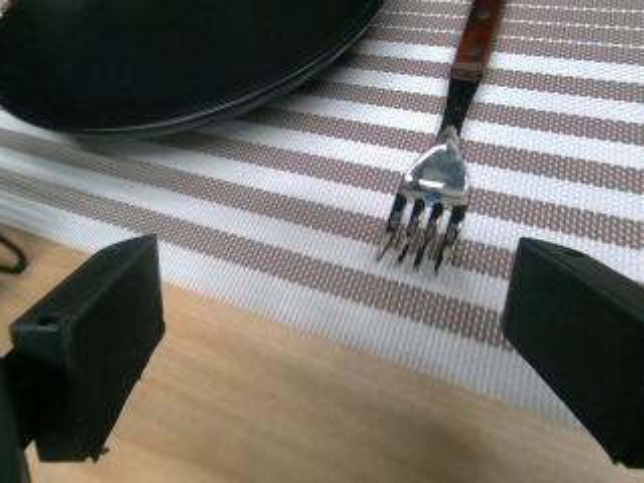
<question>I'd like the distance from the camera to the plate at x=166, y=61.</question>
<answer>About 217 mm.</answer>
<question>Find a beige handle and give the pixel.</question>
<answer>This image doesn't seem to have a beige handle in it.</answer>
